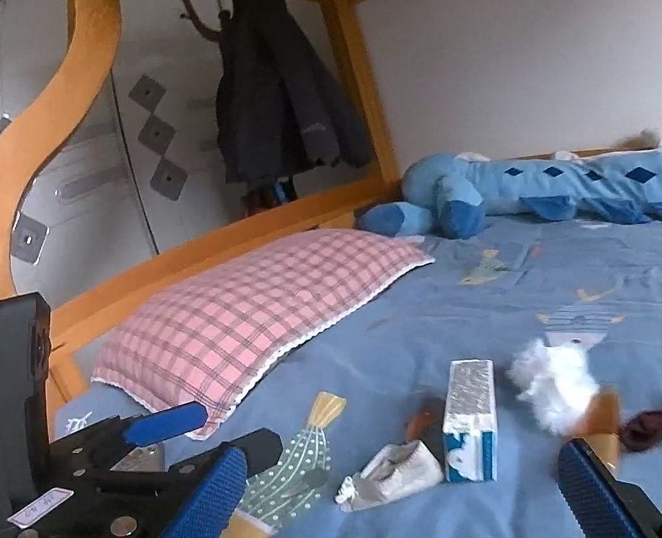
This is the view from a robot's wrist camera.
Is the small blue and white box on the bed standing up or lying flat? Standing upright
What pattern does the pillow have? Pink plaid check
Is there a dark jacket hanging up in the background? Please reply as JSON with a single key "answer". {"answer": "yes"}
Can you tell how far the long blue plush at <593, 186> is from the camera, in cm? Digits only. 86.0
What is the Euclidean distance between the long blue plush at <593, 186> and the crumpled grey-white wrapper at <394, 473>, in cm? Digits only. 96.1
